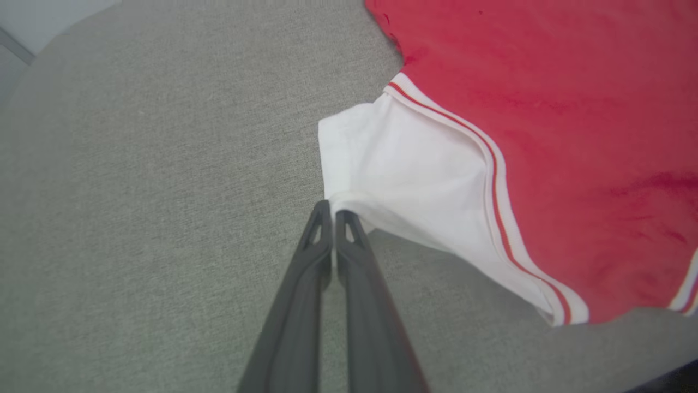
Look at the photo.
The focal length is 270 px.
[INFO] camera distance difference the spot at pixel (157, 359) vs the spot at pixel (309, 268): 6.5 cm
[INFO] straight-line distance the spot at pixel (286, 177) to the spot at pixel (173, 215): 7.4 cm
[INFO] viewer distance to the spot at pixel (424, 129): 16.5 cm
[INFO] the spot at pixel (512, 316) camera depth: 13.3 cm
